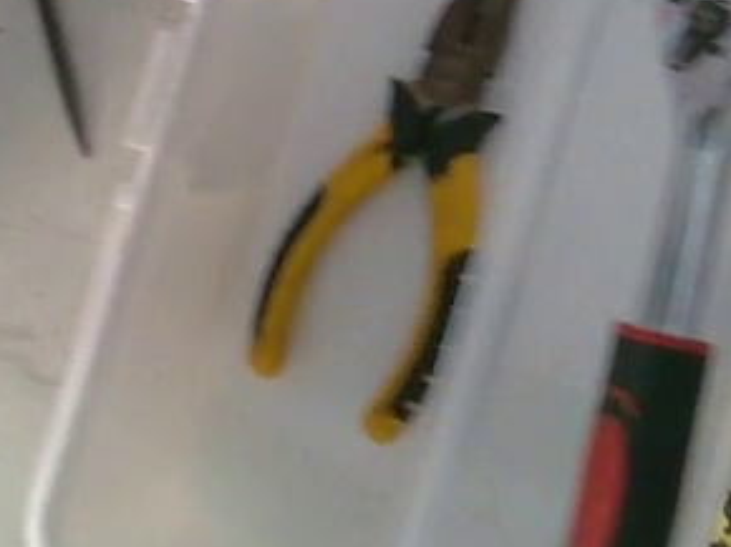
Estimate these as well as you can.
- distance camera the point at (507, 54)
Round it.
- ~29 cm.
- How far do you reckon the point at (507, 54) is from the point at (3, 432)? Round it.
- ~21 cm.
- Range to the point at (190, 225)? Round it.
- ~28 cm.
- In this picture, how far from the camera is the point at (535, 112)? Round it.
- ~29 cm.
- What is the Euclidean distance between the point at (477, 245) and the point at (190, 225)? Round it.
- ~8 cm.
- I'd like to know the distance between the point at (535, 112) and the point at (235, 253). Round it.
- ~10 cm.
- How far back from the lens is the point at (3, 432)? Round it.
- ~34 cm.
